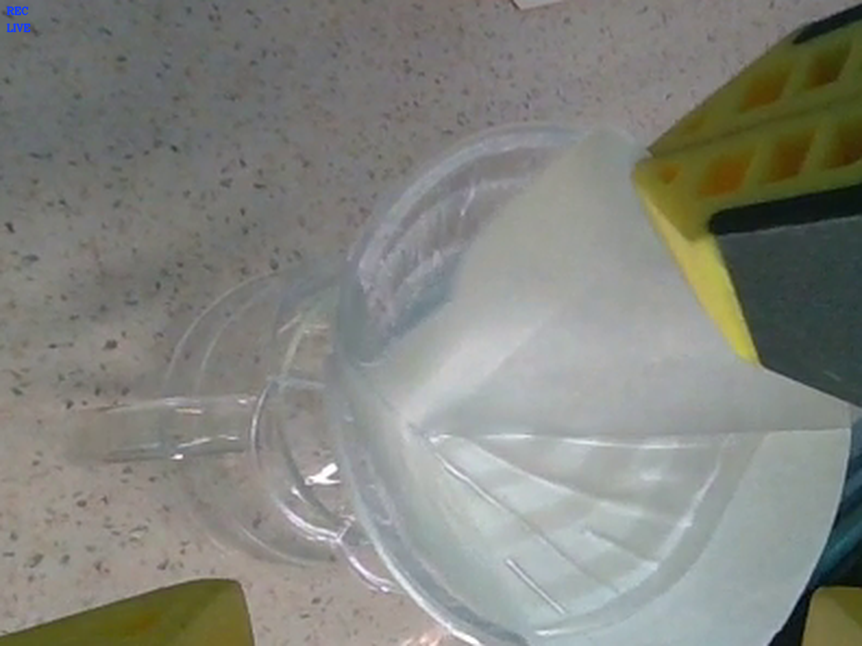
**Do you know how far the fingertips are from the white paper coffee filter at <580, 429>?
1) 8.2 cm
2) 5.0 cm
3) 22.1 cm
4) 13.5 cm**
1)

